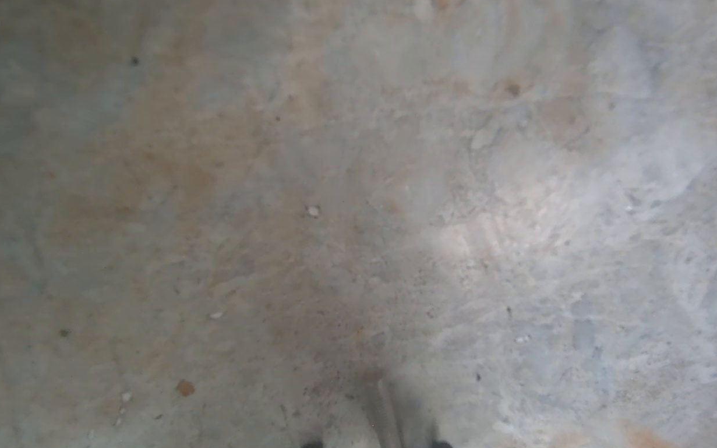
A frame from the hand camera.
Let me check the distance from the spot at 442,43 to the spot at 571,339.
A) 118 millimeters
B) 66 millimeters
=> B) 66 millimeters
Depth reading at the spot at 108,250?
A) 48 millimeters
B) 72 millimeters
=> B) 72 millimeters
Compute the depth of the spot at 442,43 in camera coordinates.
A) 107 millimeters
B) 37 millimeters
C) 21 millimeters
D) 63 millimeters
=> D) 63 millimeters
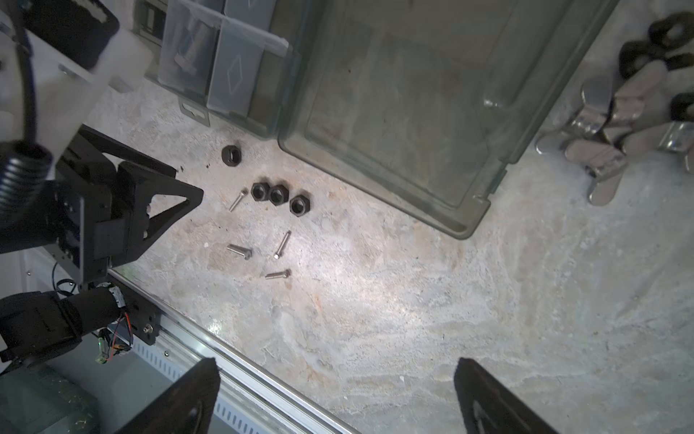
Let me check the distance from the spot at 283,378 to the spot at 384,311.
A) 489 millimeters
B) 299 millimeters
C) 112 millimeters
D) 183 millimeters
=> D) 183 millimeters
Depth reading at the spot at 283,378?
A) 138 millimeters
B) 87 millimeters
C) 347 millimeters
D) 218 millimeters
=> C) 347 millimeters
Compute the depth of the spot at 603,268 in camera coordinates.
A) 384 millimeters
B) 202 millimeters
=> B) 202 millimeters
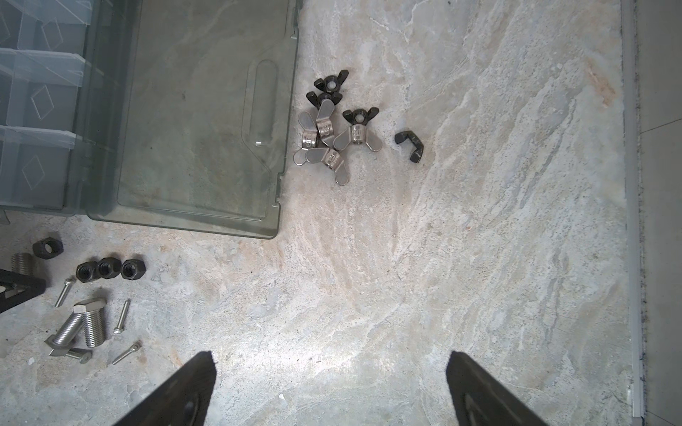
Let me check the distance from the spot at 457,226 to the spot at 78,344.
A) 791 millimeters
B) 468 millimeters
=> B) 468 millimeters
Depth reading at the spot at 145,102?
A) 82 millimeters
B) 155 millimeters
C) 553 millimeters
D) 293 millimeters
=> D) 293 millimeters
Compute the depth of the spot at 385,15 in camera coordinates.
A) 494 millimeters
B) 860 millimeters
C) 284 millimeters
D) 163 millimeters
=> C) 284 millimeters
